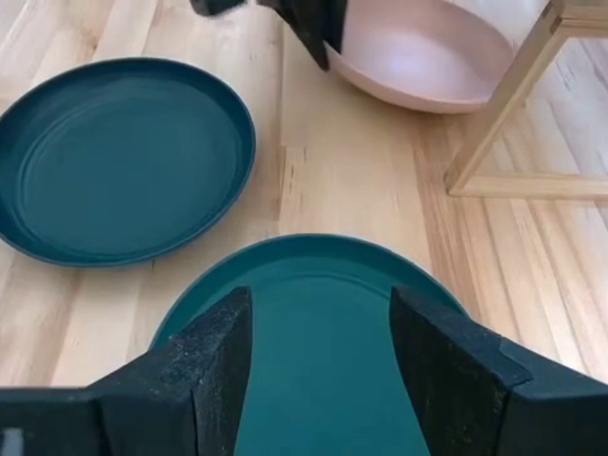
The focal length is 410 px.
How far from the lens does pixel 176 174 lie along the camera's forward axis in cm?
31.2

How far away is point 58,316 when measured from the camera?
258 mm

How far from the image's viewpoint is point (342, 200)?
0.324 m

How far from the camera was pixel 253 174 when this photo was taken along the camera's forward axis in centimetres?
33.1

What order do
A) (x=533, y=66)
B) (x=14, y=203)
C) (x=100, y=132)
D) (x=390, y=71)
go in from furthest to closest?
(x=390, y=71)
(x=100, y=132)
(x=14, y=203)
(x=533, y=66)

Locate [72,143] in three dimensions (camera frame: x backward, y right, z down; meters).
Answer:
(-0.320, -0.184, -0.067)

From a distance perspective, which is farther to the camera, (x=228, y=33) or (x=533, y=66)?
(x=228, y=33)

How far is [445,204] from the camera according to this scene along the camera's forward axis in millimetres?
330

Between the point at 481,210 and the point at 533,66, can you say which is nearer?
the point at 533,66

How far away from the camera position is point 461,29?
1.393ft

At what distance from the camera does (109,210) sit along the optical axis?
0.291m

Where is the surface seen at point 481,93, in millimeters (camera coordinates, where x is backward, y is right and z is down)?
(-387, 164, -124)

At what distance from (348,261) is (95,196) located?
0.621 feet

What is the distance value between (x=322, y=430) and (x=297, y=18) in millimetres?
290

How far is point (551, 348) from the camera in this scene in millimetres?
275

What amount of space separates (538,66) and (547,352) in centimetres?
17.8

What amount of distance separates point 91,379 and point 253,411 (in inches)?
3.95

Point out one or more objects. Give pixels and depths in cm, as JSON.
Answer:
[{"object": "pink plate", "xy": [422, 51], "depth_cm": 42.3}]
